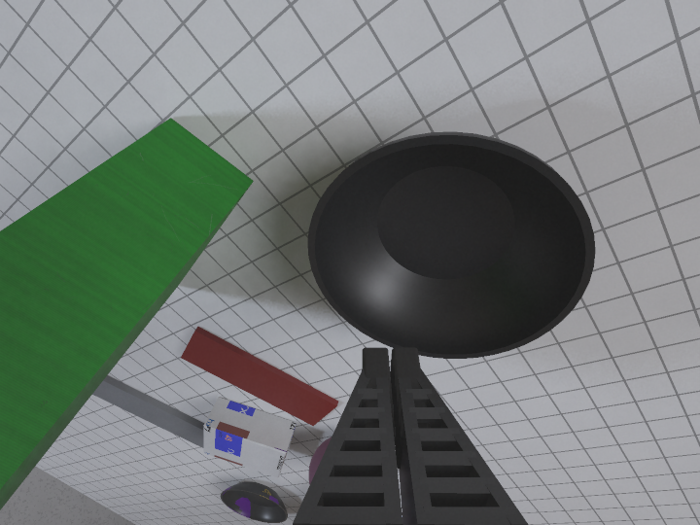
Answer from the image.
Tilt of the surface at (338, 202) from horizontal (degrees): 58 degrees
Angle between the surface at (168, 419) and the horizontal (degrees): 1 degree
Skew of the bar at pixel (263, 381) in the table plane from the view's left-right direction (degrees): 30 degrees
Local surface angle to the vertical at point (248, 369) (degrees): 90 degrees
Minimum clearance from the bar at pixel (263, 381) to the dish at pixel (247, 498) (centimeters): 11 cm
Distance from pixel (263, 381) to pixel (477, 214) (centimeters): 16 cm
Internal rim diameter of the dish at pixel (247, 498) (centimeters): 6 cm
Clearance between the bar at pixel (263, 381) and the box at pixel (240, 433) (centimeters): 1 cm
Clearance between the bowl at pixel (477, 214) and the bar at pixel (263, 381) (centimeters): 9 cm
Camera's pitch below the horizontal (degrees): 50 degrees
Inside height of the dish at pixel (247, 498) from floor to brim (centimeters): 1 cm
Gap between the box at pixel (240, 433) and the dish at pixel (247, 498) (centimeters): 6 cm
